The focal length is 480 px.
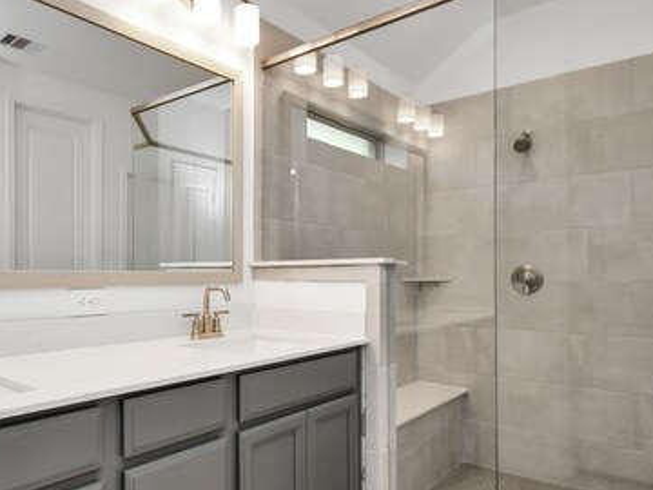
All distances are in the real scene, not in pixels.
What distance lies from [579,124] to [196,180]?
1648 millimetres

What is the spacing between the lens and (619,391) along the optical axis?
7.29ft

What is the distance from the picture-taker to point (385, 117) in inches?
98.1

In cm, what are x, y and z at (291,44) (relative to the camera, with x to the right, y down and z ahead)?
(-20, -97, 241)

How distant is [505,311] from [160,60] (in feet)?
5.44

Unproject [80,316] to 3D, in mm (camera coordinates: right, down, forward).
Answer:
(-785, 228, 1413)

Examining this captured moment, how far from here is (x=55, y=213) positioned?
4.43ft

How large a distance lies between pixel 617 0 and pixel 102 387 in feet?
7.66

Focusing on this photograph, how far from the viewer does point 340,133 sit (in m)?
2.42

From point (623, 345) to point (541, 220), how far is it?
24.7 inches

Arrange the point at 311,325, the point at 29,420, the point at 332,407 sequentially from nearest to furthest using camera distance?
the point at 29,420, the point at 332,407, the point at 311,325

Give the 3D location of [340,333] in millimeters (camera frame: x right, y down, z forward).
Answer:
(36, 338, 1854)

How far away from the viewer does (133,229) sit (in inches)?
62.8

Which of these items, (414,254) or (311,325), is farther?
(414,254)

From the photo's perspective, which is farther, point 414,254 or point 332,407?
point 414,254

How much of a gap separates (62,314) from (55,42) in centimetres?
85

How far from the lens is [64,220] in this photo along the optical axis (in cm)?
138

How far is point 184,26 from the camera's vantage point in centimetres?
187

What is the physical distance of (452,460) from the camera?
2105 mm

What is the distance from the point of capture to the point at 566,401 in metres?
2.21

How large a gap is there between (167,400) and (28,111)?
0.94 metres

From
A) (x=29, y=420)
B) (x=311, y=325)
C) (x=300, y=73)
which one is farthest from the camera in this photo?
(x=300, y=73)

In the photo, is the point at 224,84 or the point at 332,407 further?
the point at 224,84
